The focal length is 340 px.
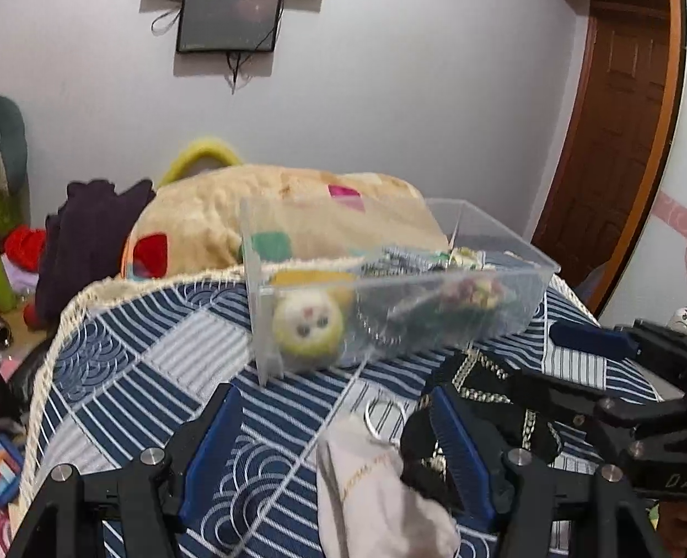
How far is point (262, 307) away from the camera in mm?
182

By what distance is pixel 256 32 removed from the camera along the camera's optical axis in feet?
3.407

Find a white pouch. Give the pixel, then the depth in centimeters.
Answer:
[381, 509], 11.8 centimeters

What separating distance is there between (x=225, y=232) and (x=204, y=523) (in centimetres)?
52.7

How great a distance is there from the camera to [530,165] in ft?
6.354

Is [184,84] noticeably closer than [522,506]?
No

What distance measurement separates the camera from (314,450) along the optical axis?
181mm

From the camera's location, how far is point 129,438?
16.4 centimetres

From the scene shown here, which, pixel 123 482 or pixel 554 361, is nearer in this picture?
pixel 123 482

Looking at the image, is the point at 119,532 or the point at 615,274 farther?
the point at 615,274

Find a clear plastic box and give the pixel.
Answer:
(514, 255)

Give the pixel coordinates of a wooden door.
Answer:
[613,128]

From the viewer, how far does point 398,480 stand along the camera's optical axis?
0.136 metres

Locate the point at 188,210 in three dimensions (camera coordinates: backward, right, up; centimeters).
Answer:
(-60.1, -29.8, 13.6)

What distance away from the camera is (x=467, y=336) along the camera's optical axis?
0.861 ft

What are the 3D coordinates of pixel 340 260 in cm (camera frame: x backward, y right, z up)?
(-36.4, -0.3, 2.0)

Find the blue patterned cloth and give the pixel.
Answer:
(128, 387)

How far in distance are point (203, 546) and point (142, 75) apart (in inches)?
60.00

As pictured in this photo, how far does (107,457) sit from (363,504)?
15.6 centimetres

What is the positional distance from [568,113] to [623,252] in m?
1.290

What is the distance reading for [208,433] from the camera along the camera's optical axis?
8.1cm
